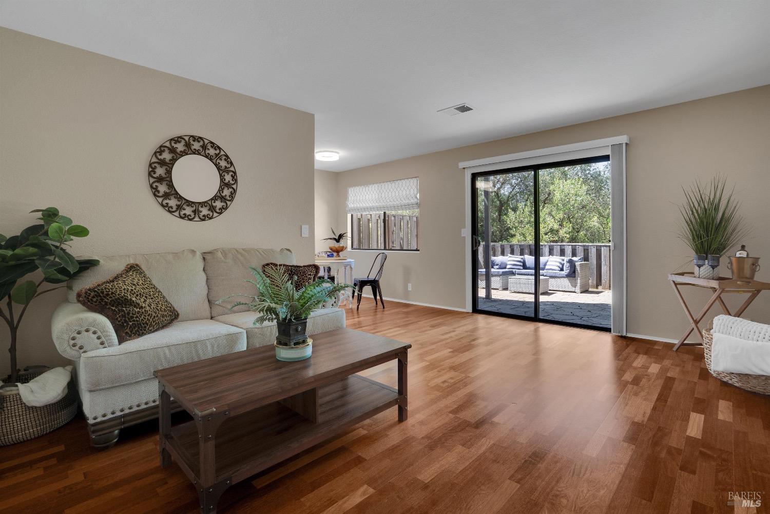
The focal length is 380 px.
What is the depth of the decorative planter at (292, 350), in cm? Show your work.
Opposite edges: (275, 354), (312, 347)
Physical size ~ 19.7 cm
Size in the image = sqrt((312 - 275)**2 + (354 - 347)**2) = 38 px
Depth = focal length * physical size / size in the image = 380 * 19.7 / 38 = 197.0 cm
